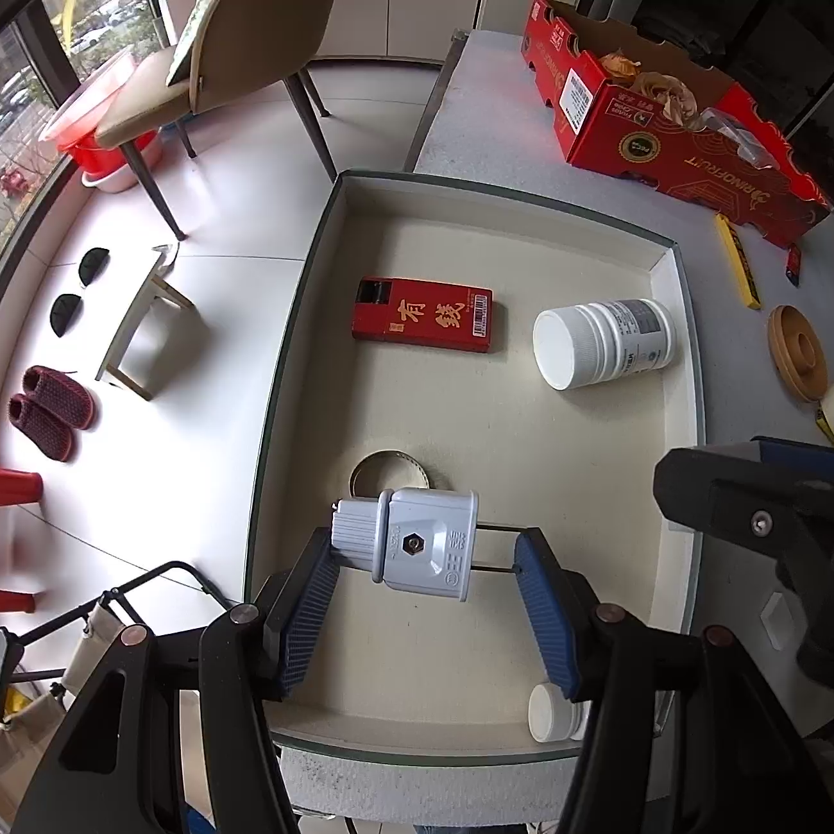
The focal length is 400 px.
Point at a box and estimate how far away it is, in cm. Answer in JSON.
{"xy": [430, 314], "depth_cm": 18.6}
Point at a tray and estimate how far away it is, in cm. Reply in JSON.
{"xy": [412, 679], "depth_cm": 16.5}
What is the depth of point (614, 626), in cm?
6.9
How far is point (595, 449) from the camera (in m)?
0.192
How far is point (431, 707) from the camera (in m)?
0.163
